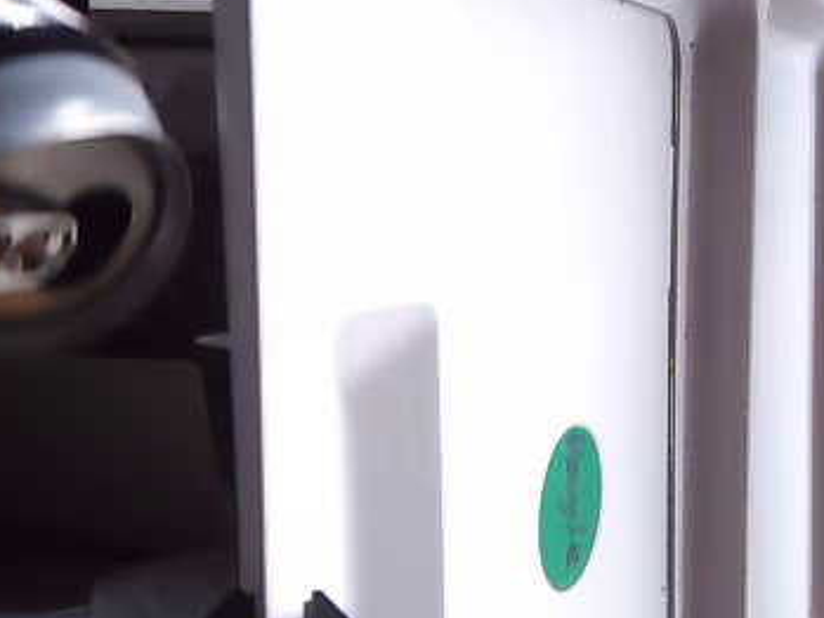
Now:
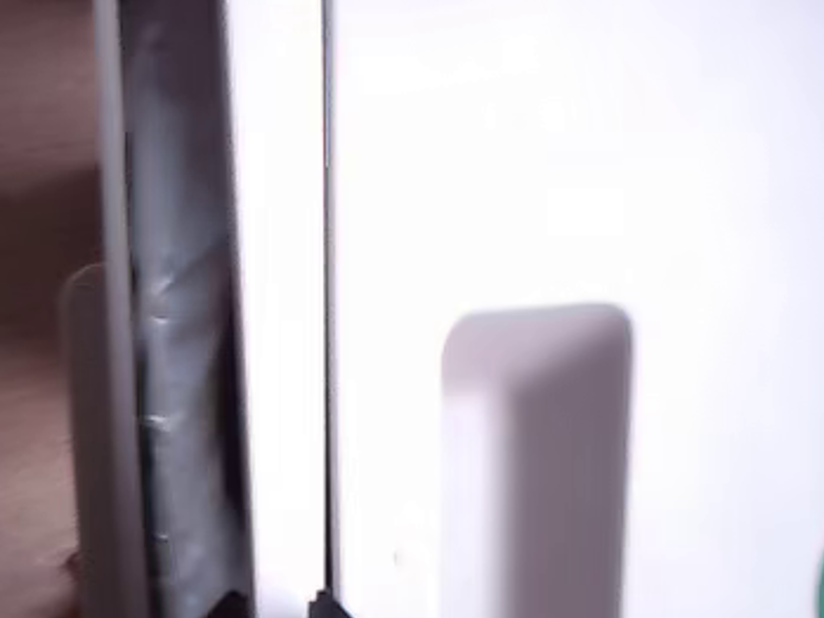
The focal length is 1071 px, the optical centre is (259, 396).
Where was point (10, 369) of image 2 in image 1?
out of view
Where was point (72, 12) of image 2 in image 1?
out of view
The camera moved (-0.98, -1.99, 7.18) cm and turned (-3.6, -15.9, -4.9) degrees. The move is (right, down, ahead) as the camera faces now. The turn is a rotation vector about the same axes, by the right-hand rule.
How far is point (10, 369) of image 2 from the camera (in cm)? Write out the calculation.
Match in image 1: out of view, so can't triangulate
Estimated depth ~ 87.7 cm
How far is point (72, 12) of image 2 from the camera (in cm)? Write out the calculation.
Match in image 1: out of view, so can't triangulate
Estimated depth ~ 84.6 cm
